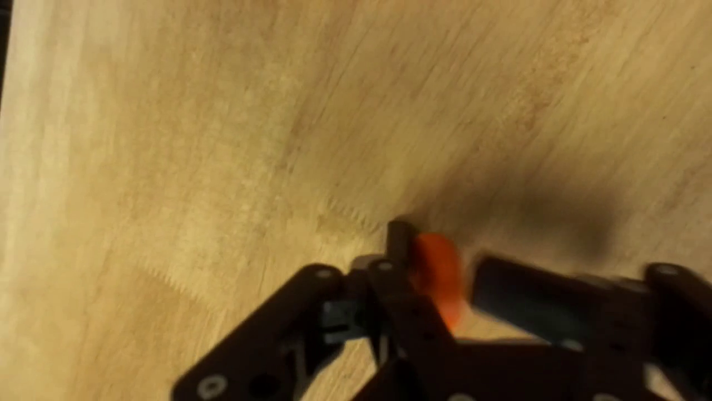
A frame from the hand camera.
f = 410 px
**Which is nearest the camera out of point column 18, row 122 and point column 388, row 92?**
Looks like point column 388, row 92.

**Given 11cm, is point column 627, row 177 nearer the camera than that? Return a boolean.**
false

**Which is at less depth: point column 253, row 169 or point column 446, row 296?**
Should be point column 446, row 296.

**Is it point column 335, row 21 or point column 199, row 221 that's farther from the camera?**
I'd go with point column 199, row 221.

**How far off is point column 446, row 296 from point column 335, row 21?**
10.7cm

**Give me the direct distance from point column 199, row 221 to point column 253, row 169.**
Roughly 4.0cm.

